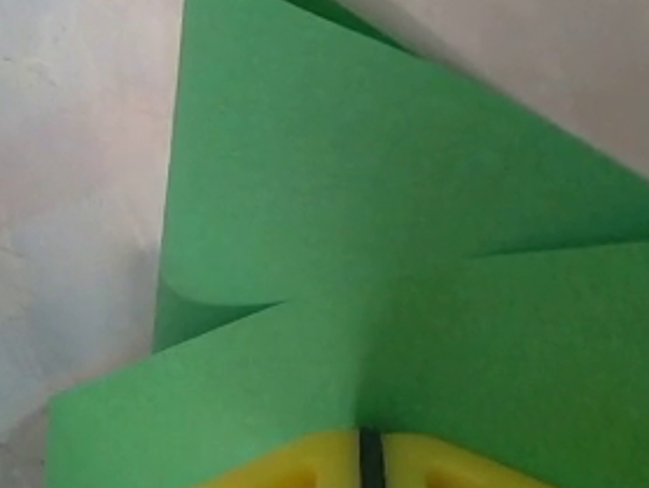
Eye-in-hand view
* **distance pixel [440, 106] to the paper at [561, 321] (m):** 0.019
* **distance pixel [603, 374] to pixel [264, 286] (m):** 0.037
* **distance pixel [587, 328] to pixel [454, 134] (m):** 0.018
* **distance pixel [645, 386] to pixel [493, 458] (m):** 0.019
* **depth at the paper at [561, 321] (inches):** 2.8
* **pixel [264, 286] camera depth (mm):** 95
